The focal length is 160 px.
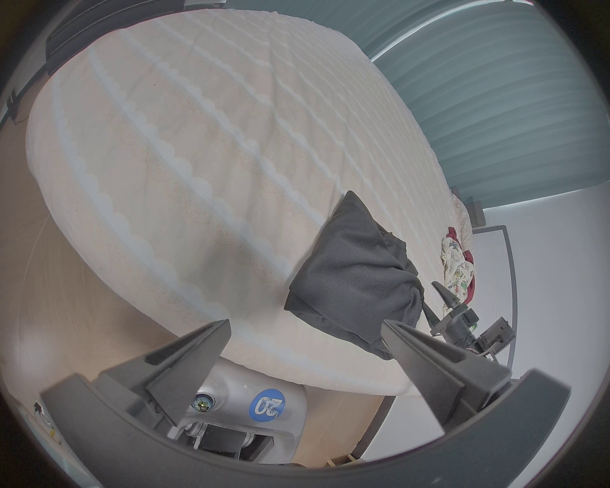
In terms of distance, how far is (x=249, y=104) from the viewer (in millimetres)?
169

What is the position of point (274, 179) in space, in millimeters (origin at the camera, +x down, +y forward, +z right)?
(-74, 180, -34)

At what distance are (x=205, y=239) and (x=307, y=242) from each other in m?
0.109

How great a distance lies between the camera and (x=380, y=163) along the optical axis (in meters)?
0.337

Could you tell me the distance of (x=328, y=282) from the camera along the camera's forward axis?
0.575 ft

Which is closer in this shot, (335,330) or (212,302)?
(212,302)

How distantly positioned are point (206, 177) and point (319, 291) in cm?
16.1

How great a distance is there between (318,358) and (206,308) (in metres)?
0.146

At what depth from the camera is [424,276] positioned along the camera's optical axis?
409 millimetres

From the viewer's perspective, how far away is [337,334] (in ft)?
0.639

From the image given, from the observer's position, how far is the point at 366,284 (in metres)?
0.205

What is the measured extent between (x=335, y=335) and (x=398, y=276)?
0.134 m

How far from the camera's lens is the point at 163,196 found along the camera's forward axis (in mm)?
114

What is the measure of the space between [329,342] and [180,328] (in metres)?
0.171

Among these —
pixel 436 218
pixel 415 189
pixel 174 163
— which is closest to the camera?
pixel 174 163

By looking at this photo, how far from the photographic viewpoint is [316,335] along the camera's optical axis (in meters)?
0.183

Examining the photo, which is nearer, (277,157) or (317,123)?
(277,157)

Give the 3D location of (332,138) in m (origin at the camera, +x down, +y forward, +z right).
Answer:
(-0.179, 0.250, 0.047)

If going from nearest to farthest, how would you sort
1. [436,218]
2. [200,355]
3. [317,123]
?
[200,355] < [317,123] < [436,218]

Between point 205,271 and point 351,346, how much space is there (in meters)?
0.219

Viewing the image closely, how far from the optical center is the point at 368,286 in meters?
0.206

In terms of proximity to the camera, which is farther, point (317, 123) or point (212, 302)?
point (317, 123)

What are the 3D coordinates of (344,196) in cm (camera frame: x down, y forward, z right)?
(-7.3, 24.4, 6.2)
